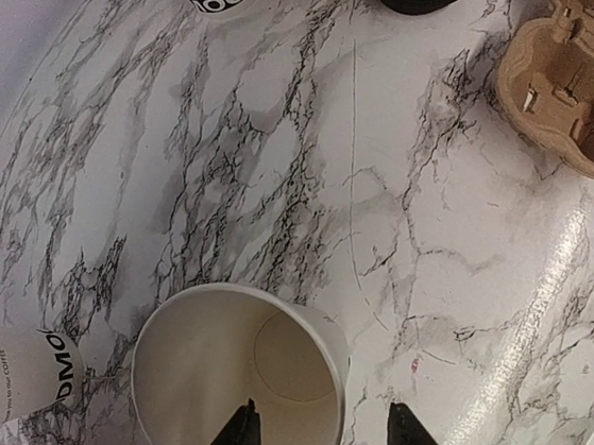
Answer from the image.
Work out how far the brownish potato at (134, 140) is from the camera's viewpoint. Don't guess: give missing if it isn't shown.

missing

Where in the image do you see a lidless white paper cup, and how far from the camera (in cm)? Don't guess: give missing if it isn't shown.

(230, 377), 17.7 centimeters

